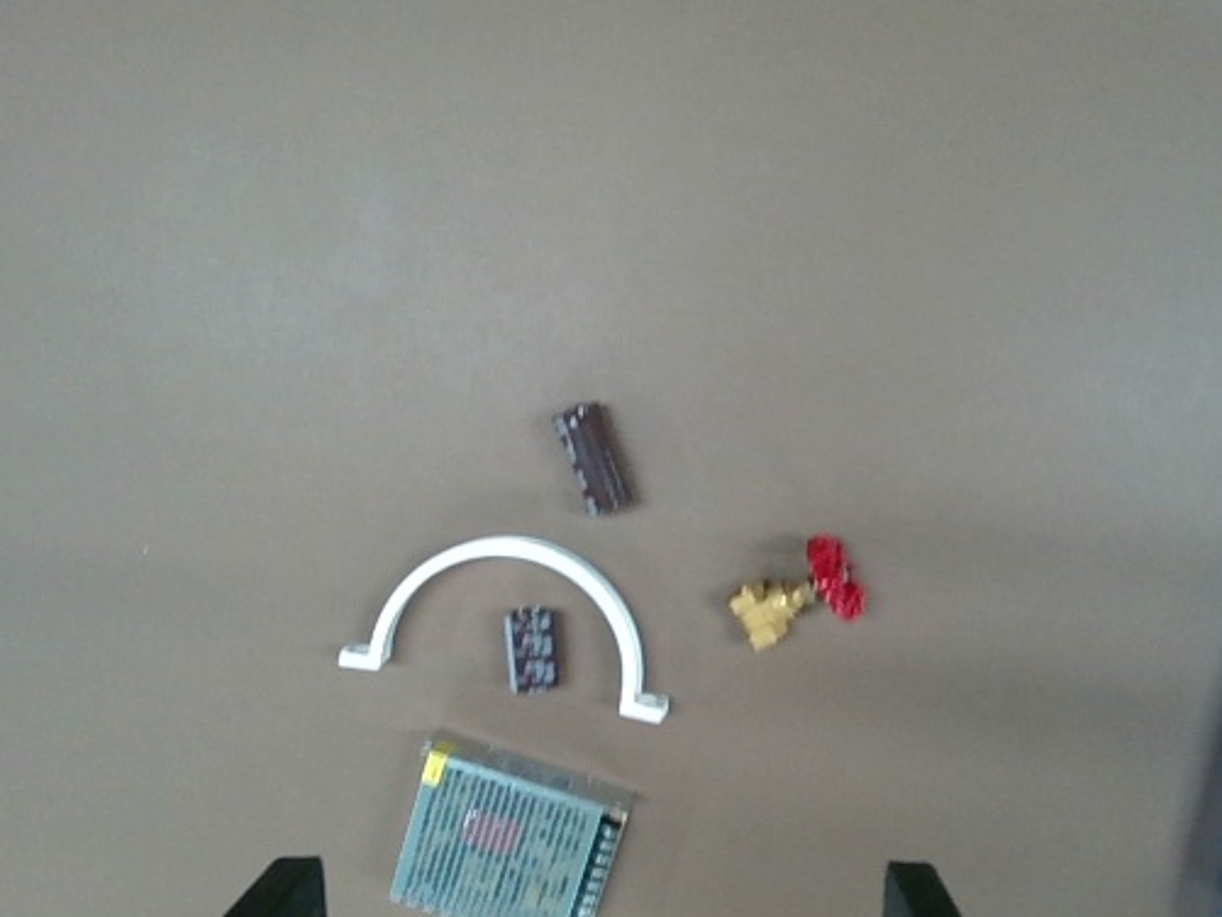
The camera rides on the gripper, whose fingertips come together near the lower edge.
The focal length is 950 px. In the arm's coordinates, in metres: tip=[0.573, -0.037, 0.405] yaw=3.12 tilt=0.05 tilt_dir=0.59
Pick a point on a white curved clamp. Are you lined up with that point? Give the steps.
White curved clamp: pixel (642, 706)
Where the gripper would land: (676, 579)
Offset right in the picture: about -0.019 m
Offset up in the picture: about -0.072 m
Picture right, in the arm's axes = (cos(yaw), sin(yaw)) = (cos(3.12), sin(3.12)) = (-1.000, 0.022)
Picture up, in the arm's axes = (-sin(yaw), cos(yaw)) = (-0.022, -1.000)
Move = offset right * picture right + offset up * picture up = -0.019 * (-1.000, 0.022) + (-0.072) * (-0.022, -1.000) = (0.021, 0.072) m
Goal = tip + move = (0.573, -0.037) + (0.021, 0.072) = (0.594, 0.035) m
Length of the move = sqrt(0.021^2 + 0.072^2) = 0.075 m
Lined up (within 0.02 m)? 0.075 >= 0.02, so no
